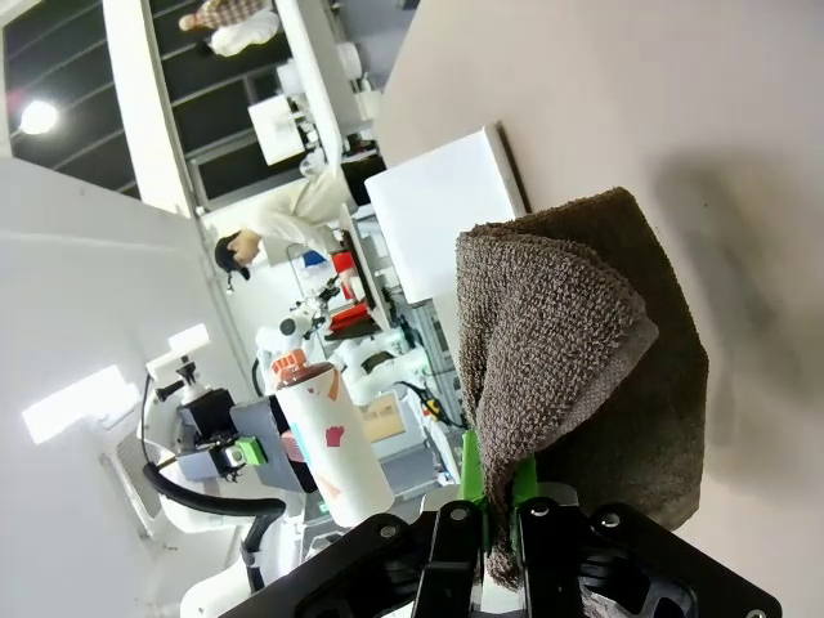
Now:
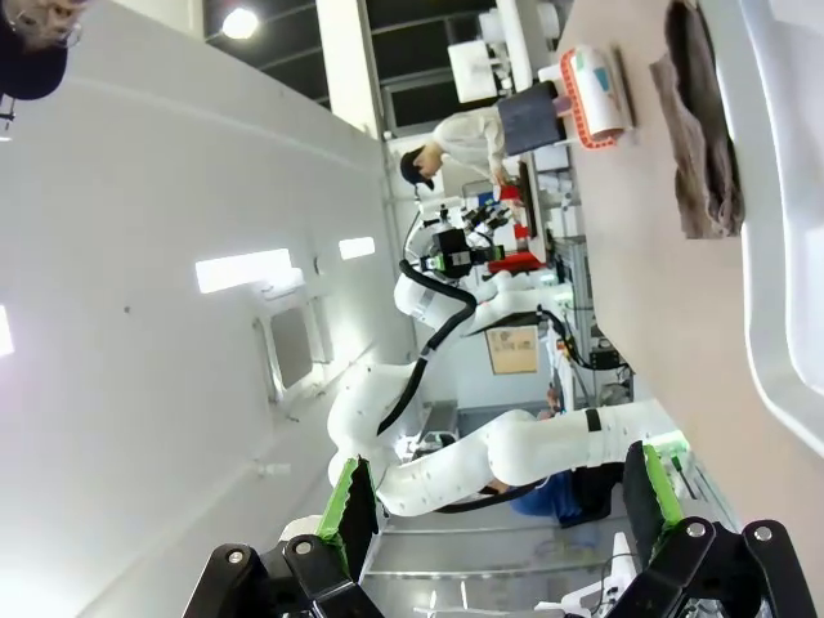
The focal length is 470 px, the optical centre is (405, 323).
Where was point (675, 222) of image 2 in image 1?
hidden
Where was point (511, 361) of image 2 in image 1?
[378, 428]
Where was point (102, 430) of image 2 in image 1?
out of view
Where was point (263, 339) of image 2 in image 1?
[114, 472]
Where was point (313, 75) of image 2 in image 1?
[118, 161]
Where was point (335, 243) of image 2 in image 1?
[165, 343]
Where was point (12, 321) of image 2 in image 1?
out of view
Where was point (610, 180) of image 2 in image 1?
hidden
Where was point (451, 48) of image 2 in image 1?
[252, 108]
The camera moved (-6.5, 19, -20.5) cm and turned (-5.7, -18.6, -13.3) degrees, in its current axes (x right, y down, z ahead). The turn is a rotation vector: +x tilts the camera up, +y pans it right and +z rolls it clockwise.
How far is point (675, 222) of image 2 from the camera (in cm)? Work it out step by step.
Match in image 1: hidden, so can't triangulate
Estimated depth: about 40.6 cm
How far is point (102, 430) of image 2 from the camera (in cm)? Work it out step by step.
Match in image 1: out of view, so can't triangulate
Estimated depth: about 158.3 cm
